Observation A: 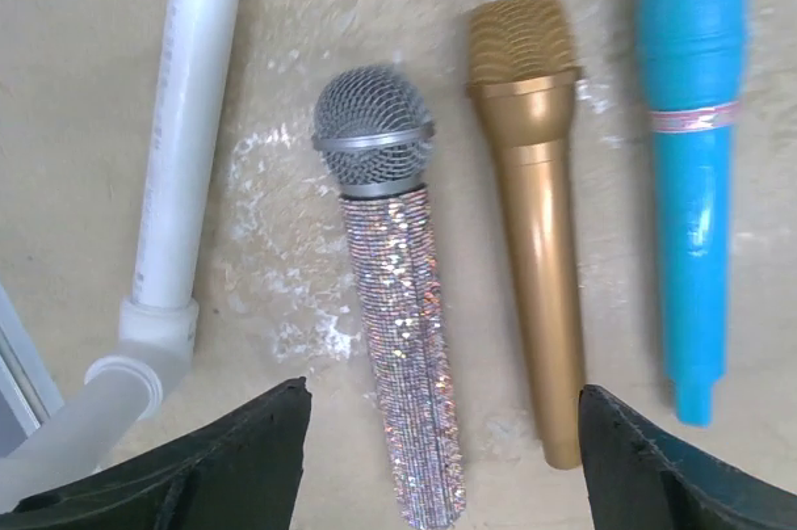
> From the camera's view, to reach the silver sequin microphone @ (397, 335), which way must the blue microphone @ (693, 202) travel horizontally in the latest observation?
left
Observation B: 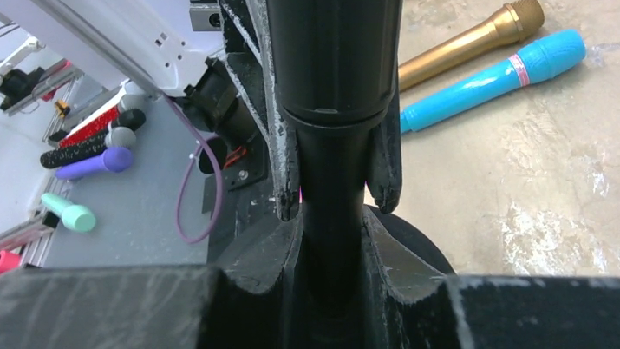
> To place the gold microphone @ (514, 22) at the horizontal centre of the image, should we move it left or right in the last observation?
left
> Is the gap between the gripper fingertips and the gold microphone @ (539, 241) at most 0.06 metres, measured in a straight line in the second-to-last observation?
no
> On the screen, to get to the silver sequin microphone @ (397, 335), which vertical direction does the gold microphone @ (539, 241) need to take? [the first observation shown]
down
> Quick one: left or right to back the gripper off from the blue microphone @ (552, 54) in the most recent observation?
left
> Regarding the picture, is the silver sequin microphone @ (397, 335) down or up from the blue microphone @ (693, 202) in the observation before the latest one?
down
